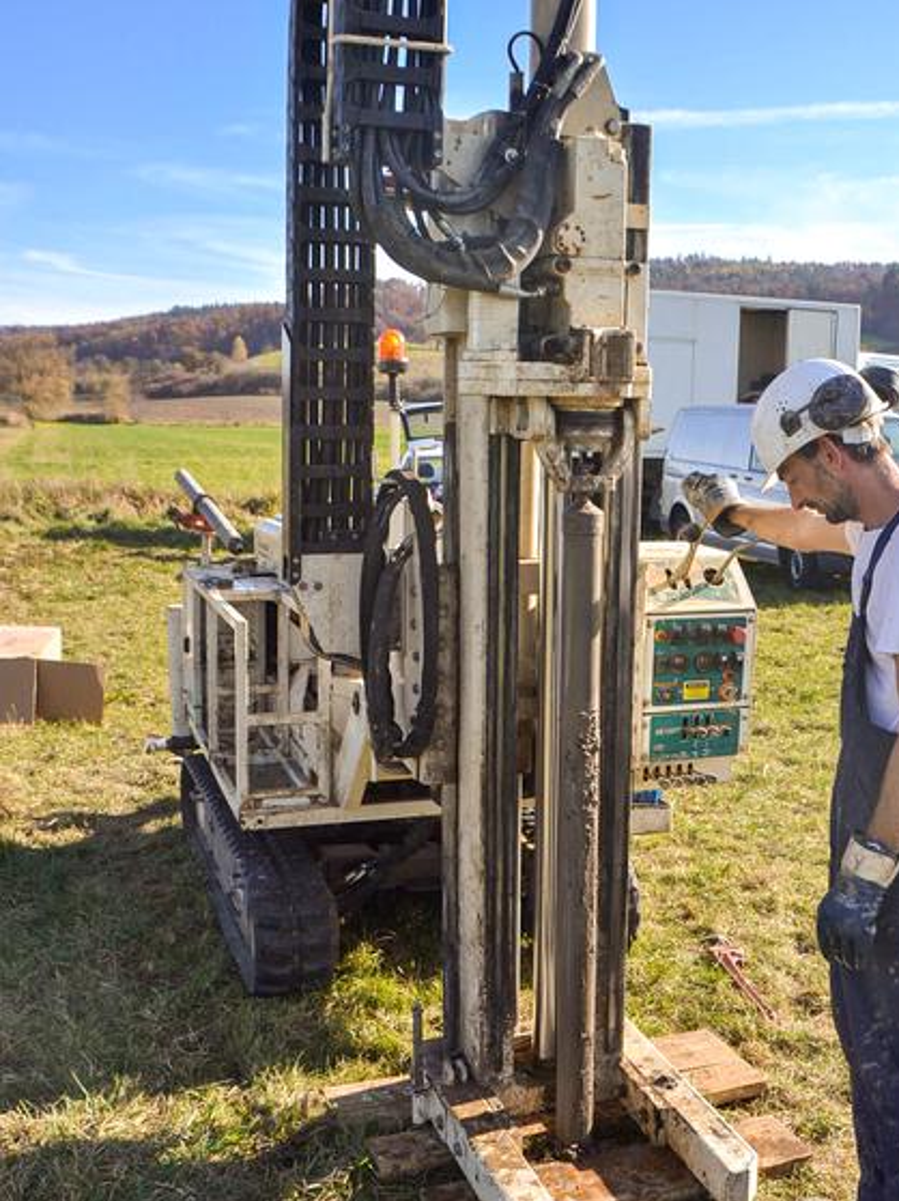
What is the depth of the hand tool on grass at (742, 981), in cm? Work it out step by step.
Opposite edges: (707, 937), (776, 1019)
Real span ≈ 44.2 cm
Span in the image = sqrt((776 - 707)^2 + (1019 - 937)^2) = 107 px
Focal length ≈ 1390 px
Depth = focal length * real span / span in the image = 1390 * 44.2 / 107 = 574.2 cm
